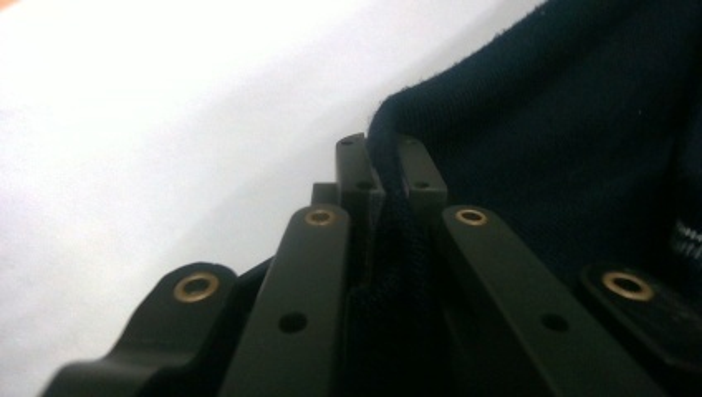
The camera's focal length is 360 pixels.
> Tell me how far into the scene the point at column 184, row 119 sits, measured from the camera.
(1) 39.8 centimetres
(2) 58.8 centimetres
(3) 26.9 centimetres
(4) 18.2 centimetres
4
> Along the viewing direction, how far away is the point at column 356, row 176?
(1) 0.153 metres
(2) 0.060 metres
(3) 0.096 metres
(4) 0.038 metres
3
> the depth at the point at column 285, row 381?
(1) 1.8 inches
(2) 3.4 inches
1
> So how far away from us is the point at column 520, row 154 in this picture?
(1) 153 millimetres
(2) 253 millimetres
1
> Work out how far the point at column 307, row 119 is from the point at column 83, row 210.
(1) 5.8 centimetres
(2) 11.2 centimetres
2
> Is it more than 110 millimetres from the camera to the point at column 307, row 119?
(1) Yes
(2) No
1
